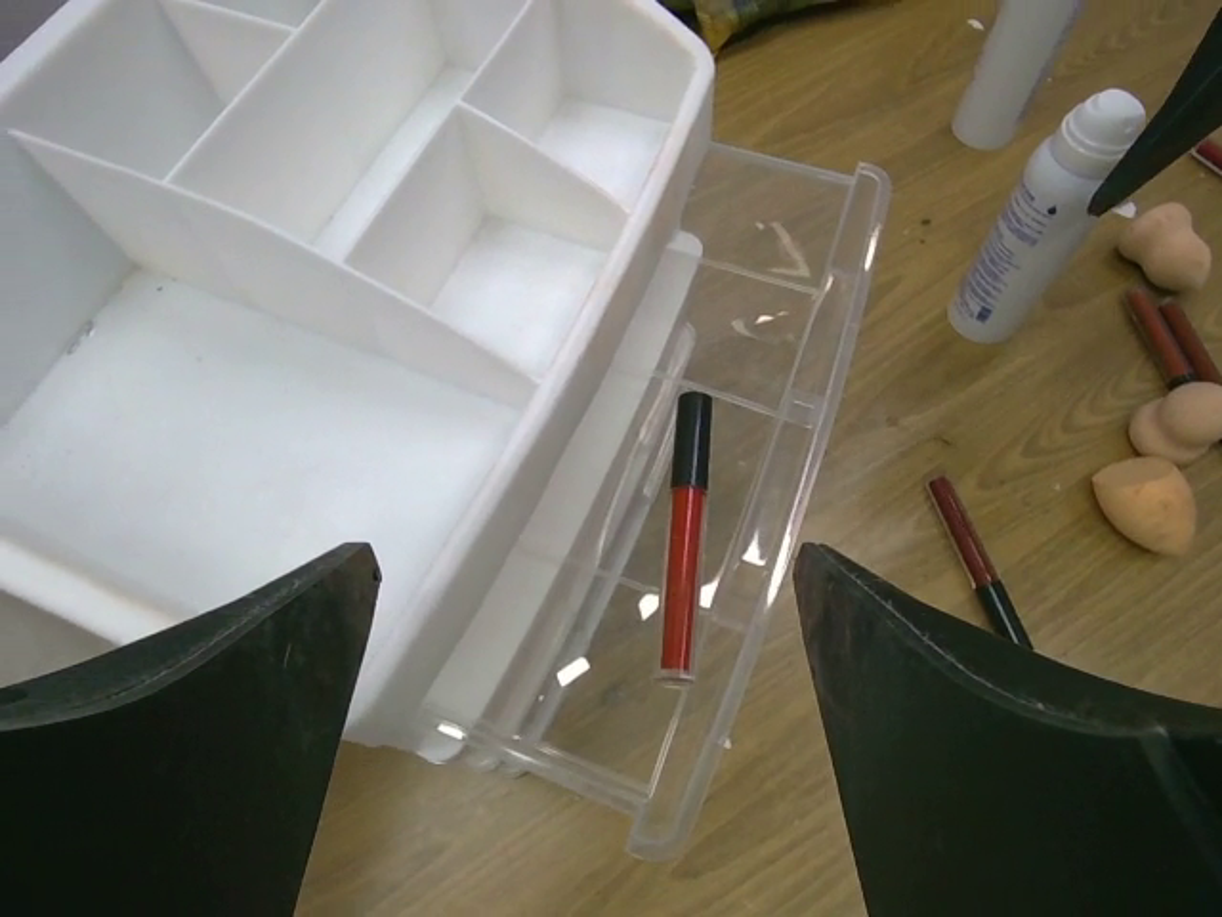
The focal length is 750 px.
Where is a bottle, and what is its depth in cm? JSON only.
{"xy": [1045, 220], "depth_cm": 36.3}
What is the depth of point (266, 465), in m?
0.21
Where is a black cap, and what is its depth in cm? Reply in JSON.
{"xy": [694, 419], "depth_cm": 27.2}
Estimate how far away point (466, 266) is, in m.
0.24
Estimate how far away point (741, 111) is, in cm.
54.8
